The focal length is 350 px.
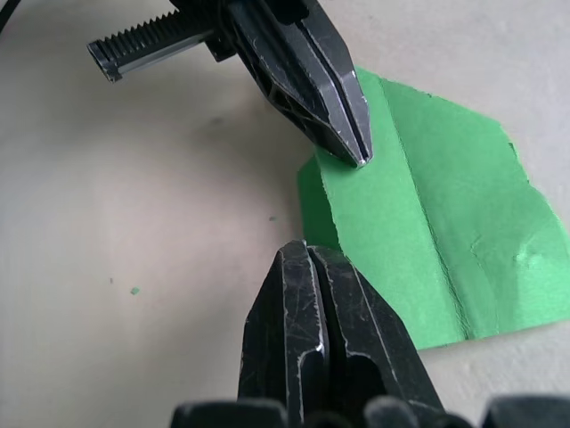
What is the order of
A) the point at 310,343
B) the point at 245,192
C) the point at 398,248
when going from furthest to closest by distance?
the point at 245,192
the point at 398,248
the point at 310,343

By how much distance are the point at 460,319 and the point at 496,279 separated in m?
0.019

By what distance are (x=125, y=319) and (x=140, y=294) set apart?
11 mm

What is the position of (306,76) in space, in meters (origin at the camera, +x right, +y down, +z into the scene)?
(0.007, -0.045, 0.117)

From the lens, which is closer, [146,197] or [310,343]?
[310,343]

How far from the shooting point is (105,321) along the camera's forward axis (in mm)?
135

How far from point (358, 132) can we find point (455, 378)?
0.285ft

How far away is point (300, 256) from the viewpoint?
8.5cm

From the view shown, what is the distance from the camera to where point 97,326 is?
0.134m

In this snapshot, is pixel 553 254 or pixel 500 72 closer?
pixel 553 254

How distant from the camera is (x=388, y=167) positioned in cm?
12.6

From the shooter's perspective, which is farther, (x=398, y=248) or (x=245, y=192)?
(x=245, y=192)

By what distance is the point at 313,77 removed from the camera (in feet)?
0.382

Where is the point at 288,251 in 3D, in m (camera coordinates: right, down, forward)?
(0.000, 0.010, 0.088)

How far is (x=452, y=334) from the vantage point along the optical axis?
0.106 m

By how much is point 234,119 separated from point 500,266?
0.133 m

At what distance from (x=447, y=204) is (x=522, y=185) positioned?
3.4cm

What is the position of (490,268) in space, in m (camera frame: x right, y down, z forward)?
(0.068, 0.019, 0.115)

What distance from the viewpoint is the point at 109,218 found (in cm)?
15.8

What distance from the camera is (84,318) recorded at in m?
0.136

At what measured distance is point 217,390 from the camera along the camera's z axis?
12.1 centimetres

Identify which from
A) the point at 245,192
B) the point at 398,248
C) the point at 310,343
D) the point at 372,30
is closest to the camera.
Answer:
the point at 310,343

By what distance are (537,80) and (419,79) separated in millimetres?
54
